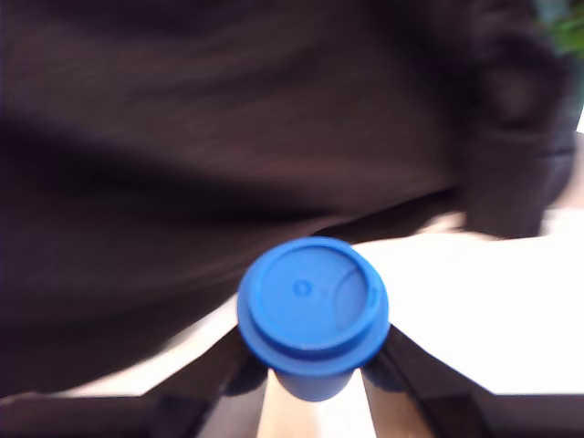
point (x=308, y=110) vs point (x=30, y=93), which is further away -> point (x=308, y=110)
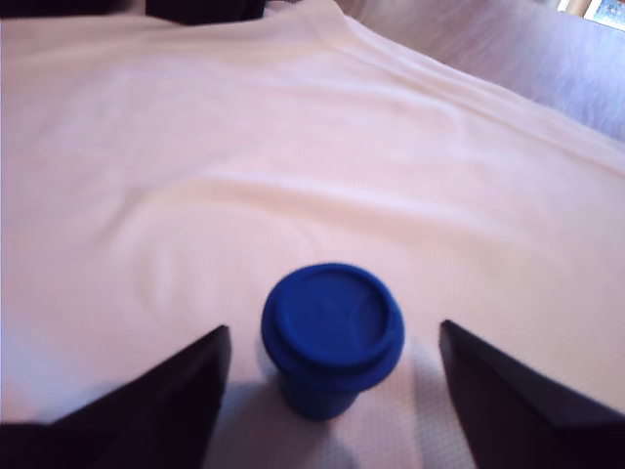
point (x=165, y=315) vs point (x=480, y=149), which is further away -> point (x=480, y=149)
